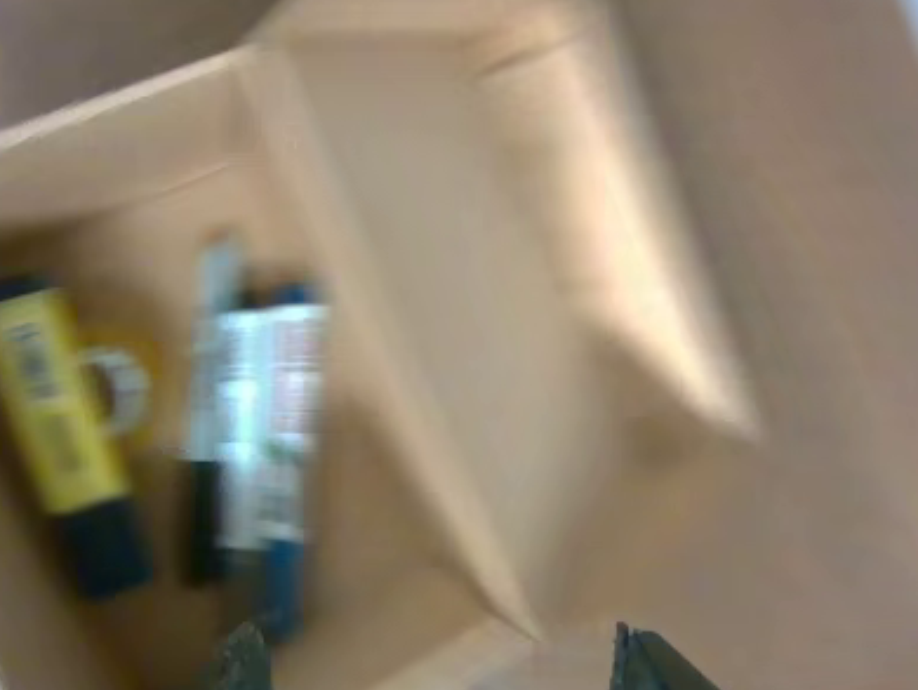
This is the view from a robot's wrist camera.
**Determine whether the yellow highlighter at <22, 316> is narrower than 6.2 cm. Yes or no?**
Yes.

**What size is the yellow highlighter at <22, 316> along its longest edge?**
Approx. 11.6 cm.

